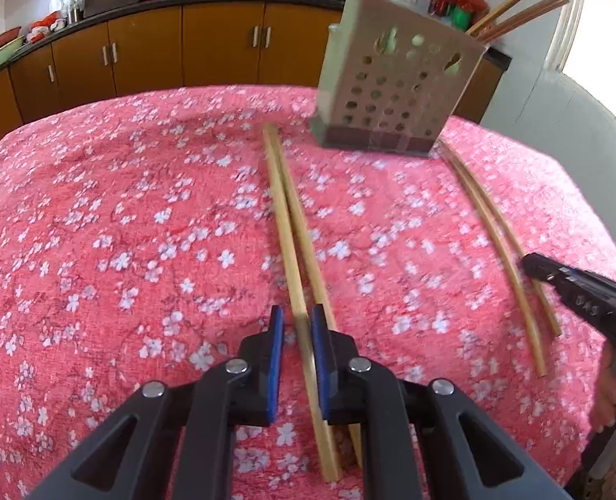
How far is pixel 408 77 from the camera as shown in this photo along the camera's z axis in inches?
7.09

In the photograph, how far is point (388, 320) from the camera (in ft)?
0.460

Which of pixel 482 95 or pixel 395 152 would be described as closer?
pixel 395 152

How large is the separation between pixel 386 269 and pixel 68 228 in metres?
0.215

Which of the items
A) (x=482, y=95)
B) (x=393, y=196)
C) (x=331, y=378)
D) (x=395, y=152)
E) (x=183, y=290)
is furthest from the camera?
(x=482, y=95)

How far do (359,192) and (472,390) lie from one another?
15.8 centimetres

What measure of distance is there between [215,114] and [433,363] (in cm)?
27.7

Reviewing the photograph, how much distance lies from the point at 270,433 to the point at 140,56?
4.875 feet

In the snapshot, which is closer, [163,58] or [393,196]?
[393,196]

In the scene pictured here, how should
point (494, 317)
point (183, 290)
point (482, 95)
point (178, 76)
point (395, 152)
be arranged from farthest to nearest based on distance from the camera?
1. point (482, 95)
2. point (178, 76)
3. point (395, 152)
4. point (494, 317)
5. point (183, 290)

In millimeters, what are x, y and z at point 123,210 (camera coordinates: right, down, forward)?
(-123, -26, 150)

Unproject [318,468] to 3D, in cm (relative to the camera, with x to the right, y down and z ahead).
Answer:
(0.6, 9.6, 9.0)

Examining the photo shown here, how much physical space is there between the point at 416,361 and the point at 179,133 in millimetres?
255

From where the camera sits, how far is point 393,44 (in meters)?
0.153

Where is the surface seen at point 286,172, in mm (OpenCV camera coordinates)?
(-16, -57, 195)

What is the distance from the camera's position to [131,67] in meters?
0.890

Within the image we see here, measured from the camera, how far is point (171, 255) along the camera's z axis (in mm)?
140

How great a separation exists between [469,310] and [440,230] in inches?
2.62

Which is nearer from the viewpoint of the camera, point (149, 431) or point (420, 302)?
point (149, 431)

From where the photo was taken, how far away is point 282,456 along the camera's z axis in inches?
3.61

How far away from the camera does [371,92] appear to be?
0.630 ft

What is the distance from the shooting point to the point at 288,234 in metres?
0.160

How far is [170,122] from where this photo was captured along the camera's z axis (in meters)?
0.221
